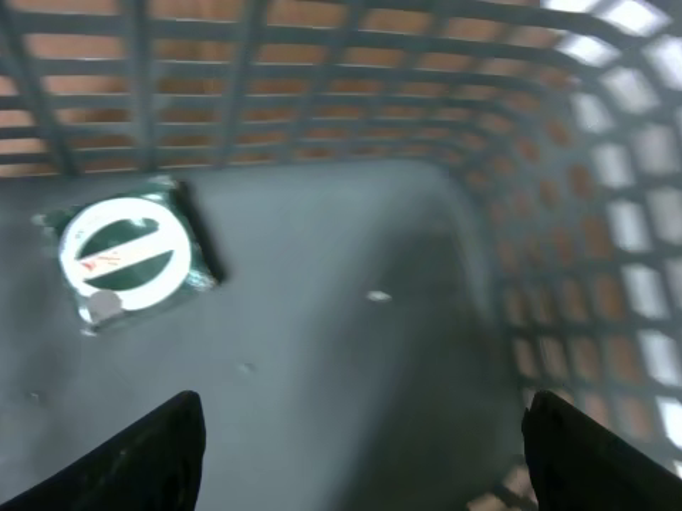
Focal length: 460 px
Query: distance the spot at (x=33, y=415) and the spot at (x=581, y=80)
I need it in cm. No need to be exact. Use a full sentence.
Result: The estimated distance from the spot at (x=581, y=80) to the spot at (x=33, y=415) is 32 cm.
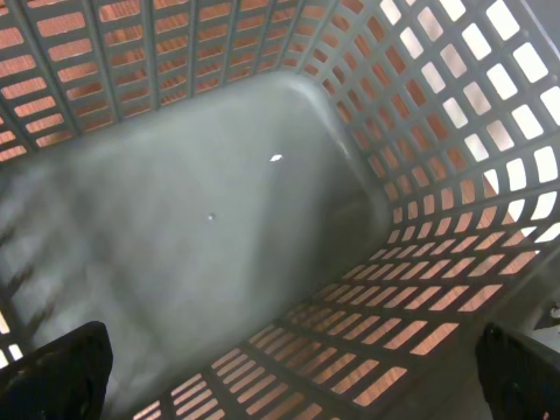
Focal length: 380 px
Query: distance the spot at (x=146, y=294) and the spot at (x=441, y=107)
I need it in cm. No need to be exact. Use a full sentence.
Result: The estimated distance from the spot at (x=441, y=107) to the spot at (x=146, y=294) is 29 cm.
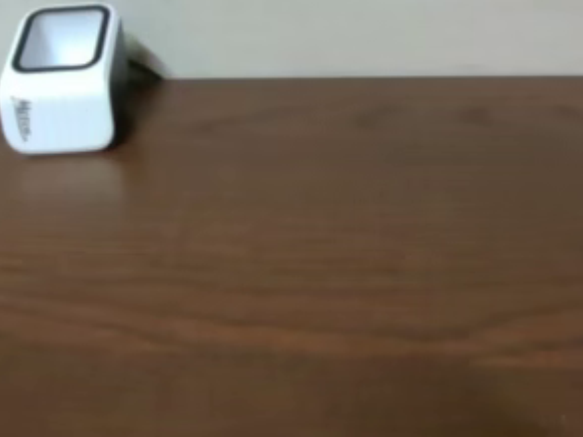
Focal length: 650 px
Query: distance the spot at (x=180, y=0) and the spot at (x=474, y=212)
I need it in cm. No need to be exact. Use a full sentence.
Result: The estimated distance from the spot at (x=474, y=212) to the spot at (x=180, y=0) is 33 cm.
